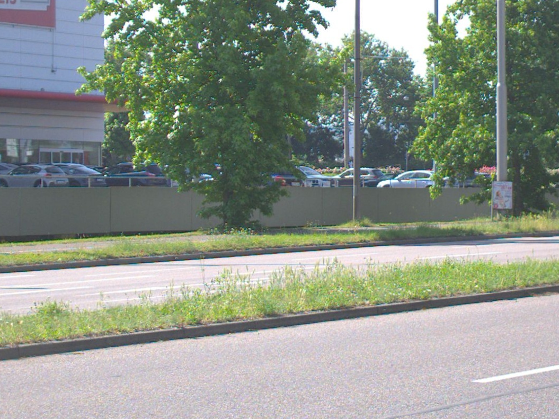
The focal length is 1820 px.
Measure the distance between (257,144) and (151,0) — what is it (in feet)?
18.9

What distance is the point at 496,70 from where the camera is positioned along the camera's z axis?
59310mm

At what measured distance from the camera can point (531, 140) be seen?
5795 cm

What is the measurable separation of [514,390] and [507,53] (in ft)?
158

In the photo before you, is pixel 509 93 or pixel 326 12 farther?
pixel 509 93

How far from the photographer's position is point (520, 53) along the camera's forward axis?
56.9 m

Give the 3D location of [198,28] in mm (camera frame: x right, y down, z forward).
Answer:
(-2064, -4595, 46434)

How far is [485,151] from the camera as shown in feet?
191

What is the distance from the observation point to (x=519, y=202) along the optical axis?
2242 inches

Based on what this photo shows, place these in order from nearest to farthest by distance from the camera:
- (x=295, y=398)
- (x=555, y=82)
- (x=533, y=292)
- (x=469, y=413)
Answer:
(x=469, y=413) → (x=295, y=398) → (x=533, y=292) → (x=555, y=82)

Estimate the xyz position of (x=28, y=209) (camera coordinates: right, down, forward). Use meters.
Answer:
(-6.65, -0.01, 48.23)

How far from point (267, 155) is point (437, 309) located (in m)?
28.1

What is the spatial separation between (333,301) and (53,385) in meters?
5.85

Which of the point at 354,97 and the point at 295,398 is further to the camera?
the point at 354,97

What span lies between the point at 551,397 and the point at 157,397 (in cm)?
268

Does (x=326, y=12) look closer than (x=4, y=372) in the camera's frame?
No

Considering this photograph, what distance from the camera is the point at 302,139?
47.7 metres

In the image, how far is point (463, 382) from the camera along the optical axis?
13.0 m

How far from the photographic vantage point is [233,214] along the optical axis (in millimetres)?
47823

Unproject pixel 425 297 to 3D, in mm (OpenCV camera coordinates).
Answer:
(1508, 909, 18804)

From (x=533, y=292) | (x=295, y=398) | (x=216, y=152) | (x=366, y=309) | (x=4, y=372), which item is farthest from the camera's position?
(x=216, y=152)

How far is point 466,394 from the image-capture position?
1233 centimetres

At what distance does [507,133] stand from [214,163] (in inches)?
553
